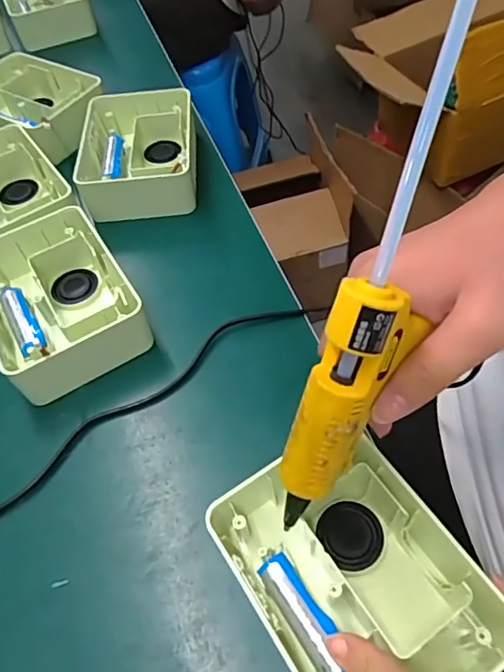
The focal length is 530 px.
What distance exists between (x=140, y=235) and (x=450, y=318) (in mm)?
328

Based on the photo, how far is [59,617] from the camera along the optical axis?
0.32 meters

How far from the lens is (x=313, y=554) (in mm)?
317

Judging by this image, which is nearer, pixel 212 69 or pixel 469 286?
pixel 469 286

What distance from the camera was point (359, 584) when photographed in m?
0.31

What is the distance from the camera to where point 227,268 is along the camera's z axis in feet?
1.53

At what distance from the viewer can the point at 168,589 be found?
32.0cm

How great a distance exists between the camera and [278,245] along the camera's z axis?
1104 mm

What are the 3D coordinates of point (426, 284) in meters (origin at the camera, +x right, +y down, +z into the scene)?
(0.088, -0.027, 0.267)

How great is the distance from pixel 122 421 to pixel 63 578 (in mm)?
105

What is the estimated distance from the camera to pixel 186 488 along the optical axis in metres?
0.35

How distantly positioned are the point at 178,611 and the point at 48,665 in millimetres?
76

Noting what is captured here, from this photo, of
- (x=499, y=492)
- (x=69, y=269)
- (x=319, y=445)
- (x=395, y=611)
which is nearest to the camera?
(x=319, y=445)

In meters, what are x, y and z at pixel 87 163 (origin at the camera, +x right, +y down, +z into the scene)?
(-0.162, -0.170, 0.518)

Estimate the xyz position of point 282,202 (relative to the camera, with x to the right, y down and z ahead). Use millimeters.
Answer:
(66, -286, 1117)

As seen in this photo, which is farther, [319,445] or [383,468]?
[383,468]

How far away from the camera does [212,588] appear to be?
1.044 ft

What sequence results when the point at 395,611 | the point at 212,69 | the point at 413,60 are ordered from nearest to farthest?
the point at 395,611 < the point at 413,60 < the point at 212,69

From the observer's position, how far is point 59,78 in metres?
0.60

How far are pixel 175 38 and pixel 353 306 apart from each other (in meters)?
1.12

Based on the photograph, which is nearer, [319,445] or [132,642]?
[319,445]

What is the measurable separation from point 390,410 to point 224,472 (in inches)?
5.26

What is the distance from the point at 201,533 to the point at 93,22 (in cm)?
69.6
